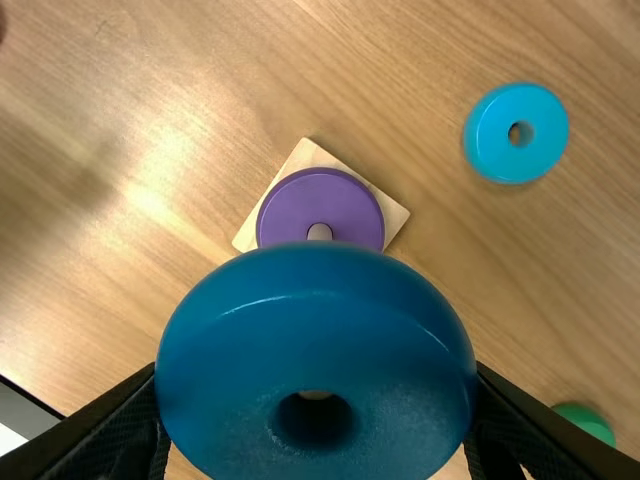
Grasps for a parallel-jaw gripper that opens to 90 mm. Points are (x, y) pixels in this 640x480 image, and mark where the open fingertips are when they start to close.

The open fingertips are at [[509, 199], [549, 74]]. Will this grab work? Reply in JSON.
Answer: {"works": true}

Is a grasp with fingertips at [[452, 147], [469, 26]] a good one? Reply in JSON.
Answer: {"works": false, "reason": "slips"}

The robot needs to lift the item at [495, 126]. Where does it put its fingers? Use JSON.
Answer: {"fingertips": [[506, 68], [509, 197]]}

